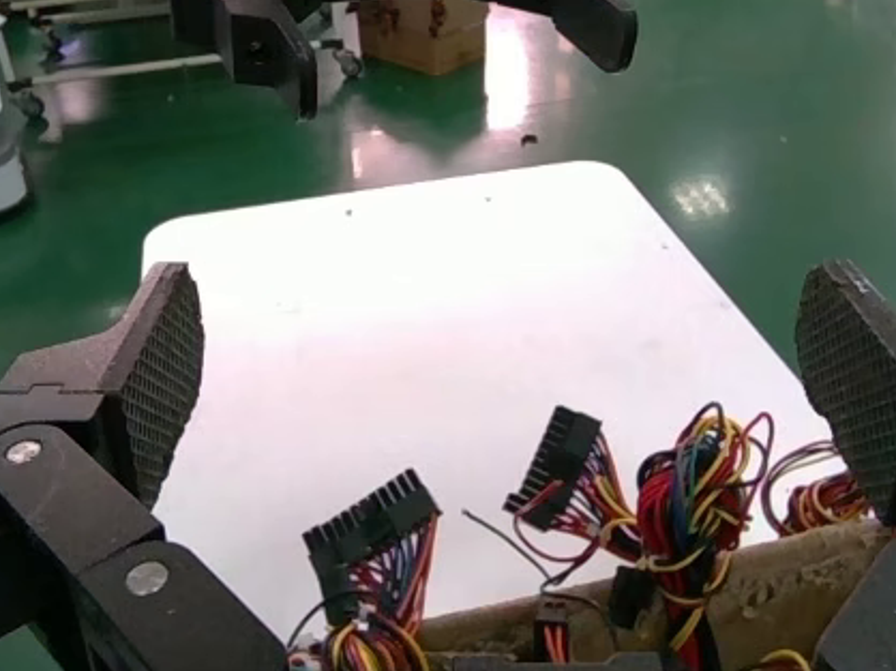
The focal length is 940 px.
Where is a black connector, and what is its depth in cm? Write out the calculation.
Pixel: (571, 434)
Edges: (526, 522), (584, 415)
Span in the image = sqrt((584 - 526)^2 + (522 - 415)^2) = 122 px
Actual span: about 5.1 cm
Depth = focal length * actual span / span in the image = 940 * 5.1 / 122 = 39.3 cm
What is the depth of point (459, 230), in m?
1.055
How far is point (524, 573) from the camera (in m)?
0.664
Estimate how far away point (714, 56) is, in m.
3.244
